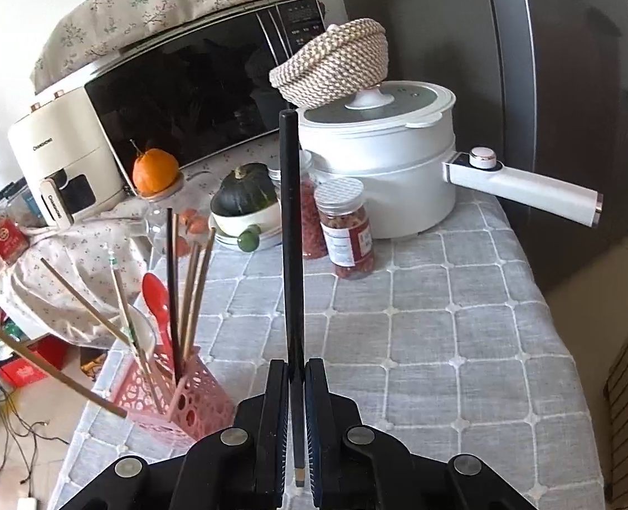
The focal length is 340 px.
Input: Length of the straight line joining the spot at pixel (242, 121) and the long handle at (538, 191)?
Output: Approximately 51.0 cm
Input: Estimate depth: the green squash.
Output: Approximately 51.0 cm
Input: Locate the grey quilted tablecloth and estimate the distance from the camera (cm).
Output: (434, 336), 34.5 cm
Input: How far does the camera sit from the spot at pixel (57, 69)?
Output: Approximately 38.4 cm
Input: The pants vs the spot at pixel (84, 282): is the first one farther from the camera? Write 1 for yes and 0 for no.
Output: The camera can't see the pants from here.
